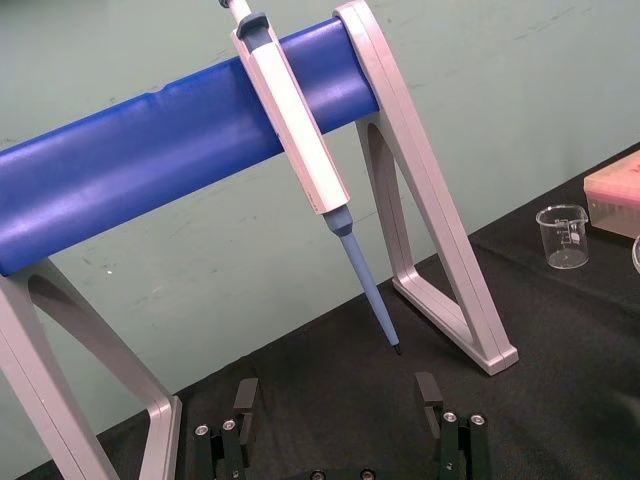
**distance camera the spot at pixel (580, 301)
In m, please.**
approx. 0.294 meters

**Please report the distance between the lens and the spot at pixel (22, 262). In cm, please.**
approx. 24.6 centimeters

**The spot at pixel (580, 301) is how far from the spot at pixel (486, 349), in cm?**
approx. 9.1 centimeters

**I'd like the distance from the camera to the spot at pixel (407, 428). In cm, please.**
approx. 26.1 centimeters

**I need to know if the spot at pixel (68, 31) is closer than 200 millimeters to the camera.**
no

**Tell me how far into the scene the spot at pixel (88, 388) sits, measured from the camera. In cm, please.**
approx. 66.5 centimeters

